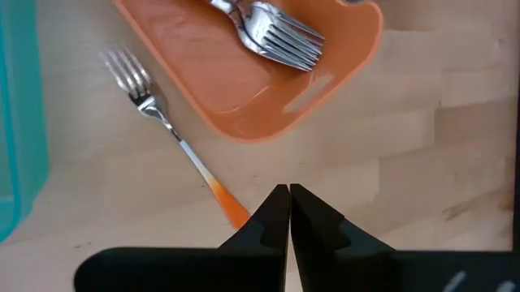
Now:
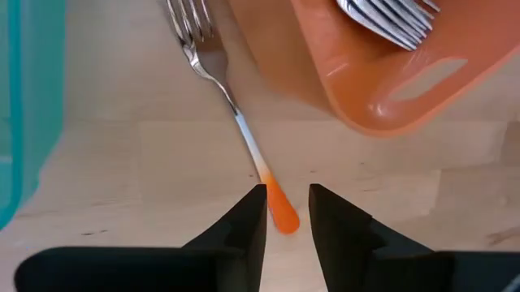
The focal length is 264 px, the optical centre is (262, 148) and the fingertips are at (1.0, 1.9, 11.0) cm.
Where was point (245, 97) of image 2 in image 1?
[185, 127]
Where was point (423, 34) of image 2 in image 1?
[316, 58]
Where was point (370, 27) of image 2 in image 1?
[272, 59]
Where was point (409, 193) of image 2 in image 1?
[350, 182]
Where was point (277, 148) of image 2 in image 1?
[220, 161]
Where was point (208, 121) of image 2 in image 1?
[159, 149]
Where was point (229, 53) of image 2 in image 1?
[168, 98]
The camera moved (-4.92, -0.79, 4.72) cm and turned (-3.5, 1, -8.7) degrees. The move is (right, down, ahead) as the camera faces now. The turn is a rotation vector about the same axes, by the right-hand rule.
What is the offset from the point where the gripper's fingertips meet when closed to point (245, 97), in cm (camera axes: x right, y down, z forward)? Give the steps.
Match in image 1: (185, 127)
Lens distortion: small
With the camera's turn undone = (185, 127) rotated by (3.5, -1, 8.7) degrees = (185, 99)
Shift in x = 185 - 245 = -60 px
Pixels from centre = 185 - 262 = -77 px
Depth = (focal length * move right - pixels from centre * move ahead) / shift = (264 * (-4.92) - (-77) * 4.72) / (-60) = (-1298.88 - (-363.44)) / (-60) = -935.44 / (-60) = 15.6 cm
Right of the camera = (x - centre x) * depth / focal length = (245 - 262) * 15.6 / 264 = -1.0 cm
Down from the camera = (y - centre y) * depth / focal length = (97 - 148) * 15.6 / 264 = -3.0 cm
From the fingertips = (right, down, depth) - fingertips = (-1.0, -3.0, 15.6) - (1.0, 1.9, 11.0) = (-2.0, -4.9, 4.6) cm
If I closed now, would that point be between the fingertips? no
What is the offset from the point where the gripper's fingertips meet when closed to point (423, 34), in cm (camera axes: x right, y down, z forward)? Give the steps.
Match in image 1: (316, 58)
Lens distortion: small
With the camera's turn undone = (316, 58) rotated by (3.5, -1, 8.7) degrees = (327, 49)
Shift in x = 327 - 423 = -96 px
Pixels from centre = 327 - 262 = 65 px
Depth = (focal length * move right - pixels from centre * move ahead) / shift = (264 * (-4.92) - 65 * 4.72) / (-96) = (-1298.88 - 306.8) / (-96) = -1605.68 / (-96) = 16.7 cm
Right of the camera ~ 10.3 cm
Down from the camera ~ -7.4 cm
From the fingertips = (right, down, depth) - fingertips = (10.3, -7.4, 16.7) - (1.0, 1.9, 11.0) = (9.3, -9.3, 5.7) cm
If I closed now, would that point be between the fingertips? no
